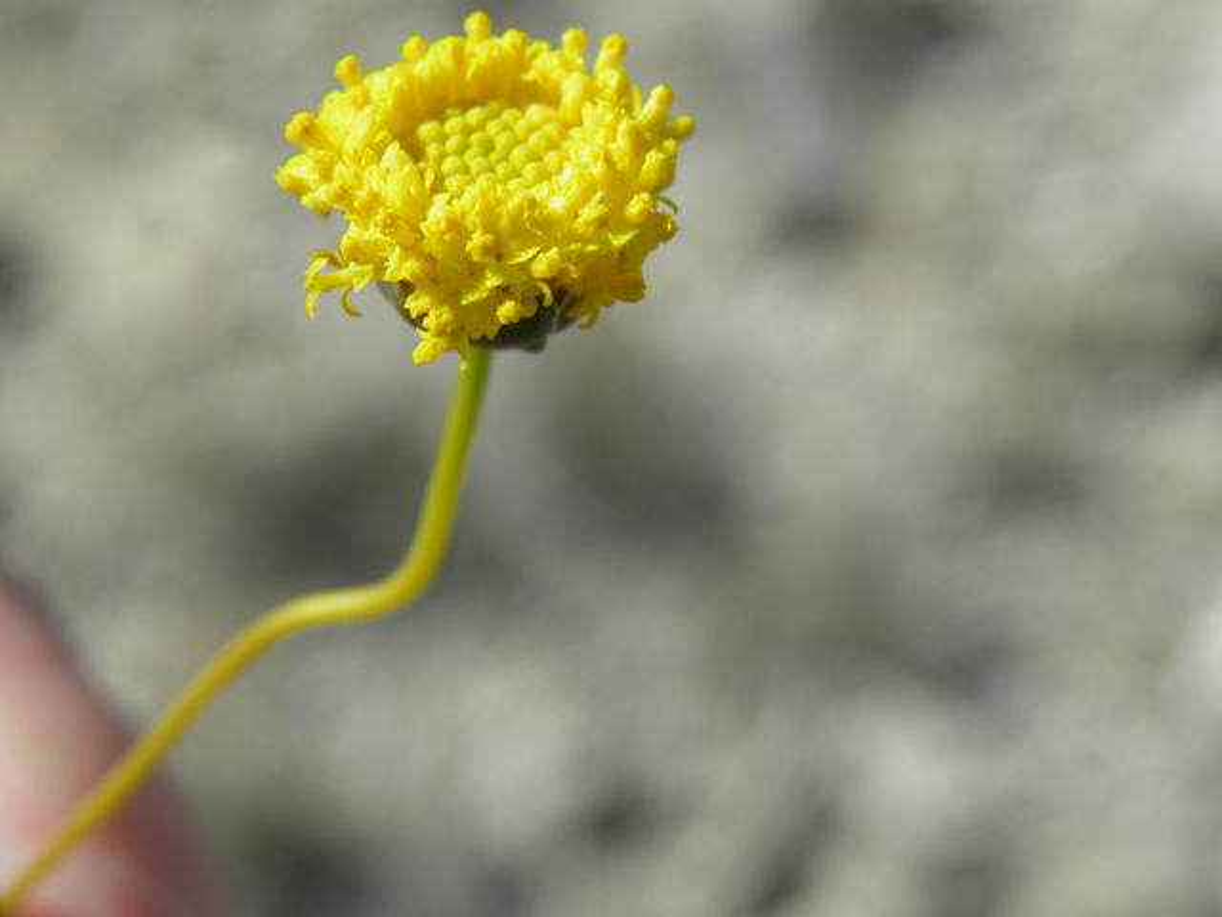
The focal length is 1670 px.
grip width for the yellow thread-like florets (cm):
1.3
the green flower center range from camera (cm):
5.6
